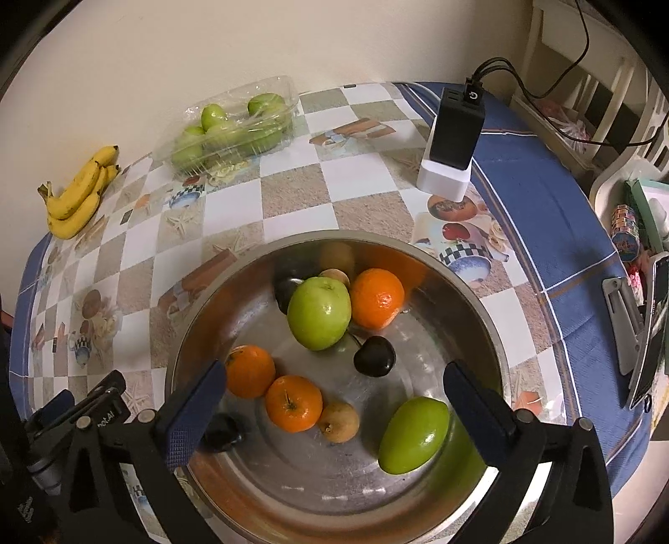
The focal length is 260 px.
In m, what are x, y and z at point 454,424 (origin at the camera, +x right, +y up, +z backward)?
(0.086, -0.098, -0.150)

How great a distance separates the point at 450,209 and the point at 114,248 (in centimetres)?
41.4

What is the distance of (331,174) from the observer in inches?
9.82

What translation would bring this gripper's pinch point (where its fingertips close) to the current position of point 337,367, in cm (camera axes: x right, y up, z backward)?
(0.2, -2.1, -4.9)

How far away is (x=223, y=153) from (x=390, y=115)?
0.224m

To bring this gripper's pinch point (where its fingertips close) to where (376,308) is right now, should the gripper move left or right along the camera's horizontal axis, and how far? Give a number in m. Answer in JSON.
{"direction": "right", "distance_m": 0.026}

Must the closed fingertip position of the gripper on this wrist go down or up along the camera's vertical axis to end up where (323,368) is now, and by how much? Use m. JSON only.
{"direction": "down", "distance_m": 0.022}

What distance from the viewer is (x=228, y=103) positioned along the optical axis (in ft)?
0.927

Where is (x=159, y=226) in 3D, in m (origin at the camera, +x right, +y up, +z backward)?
(-0.208, 0.074, -0.251)

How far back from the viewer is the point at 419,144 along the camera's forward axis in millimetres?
260

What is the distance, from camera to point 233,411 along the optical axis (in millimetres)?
171

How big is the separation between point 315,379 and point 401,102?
38.0cm

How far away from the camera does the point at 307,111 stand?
0.307 metres

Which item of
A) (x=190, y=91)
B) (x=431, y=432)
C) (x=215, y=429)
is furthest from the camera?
(x=190, y=91)

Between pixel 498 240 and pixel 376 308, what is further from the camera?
pixel 498 240

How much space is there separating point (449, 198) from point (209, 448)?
0.995 feet

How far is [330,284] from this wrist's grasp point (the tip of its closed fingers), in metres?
0.044

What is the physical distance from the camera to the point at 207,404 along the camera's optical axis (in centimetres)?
8.5

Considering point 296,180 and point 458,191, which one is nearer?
point 458,191

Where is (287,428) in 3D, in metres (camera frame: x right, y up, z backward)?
(-0.029, -0.090, -0.144)

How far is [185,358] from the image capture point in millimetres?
163

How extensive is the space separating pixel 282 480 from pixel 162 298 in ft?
0.650

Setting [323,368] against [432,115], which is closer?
[323,368]

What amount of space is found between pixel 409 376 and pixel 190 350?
0.162m

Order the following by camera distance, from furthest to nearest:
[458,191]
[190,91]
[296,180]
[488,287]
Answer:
[190,91], [296,180], [458,191], [488,287]

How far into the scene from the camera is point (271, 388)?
0.151 m

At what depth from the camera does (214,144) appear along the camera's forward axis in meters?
0.239
